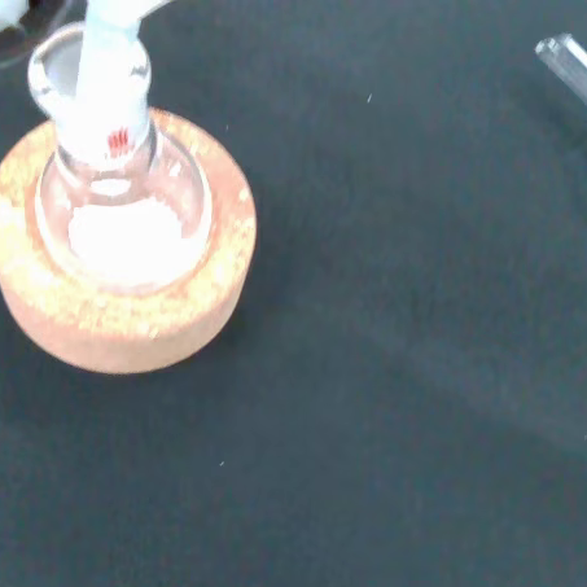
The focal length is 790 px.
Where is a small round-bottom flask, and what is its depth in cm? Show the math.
Pixel: (122, 201)
Opposite edges: (48, 163), (191, 155)
Size in pixels = √((191 − 48)² + (163 − 155)²) = 143 px
Physical size ≈ 4.0 cm
Depth = focal length × physical size ÷ size in pixels = 790 × 4.0 ÷ 143 = 22.1 cm
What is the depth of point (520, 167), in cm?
30.9
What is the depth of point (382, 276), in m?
0.279
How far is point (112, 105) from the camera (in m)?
0.190
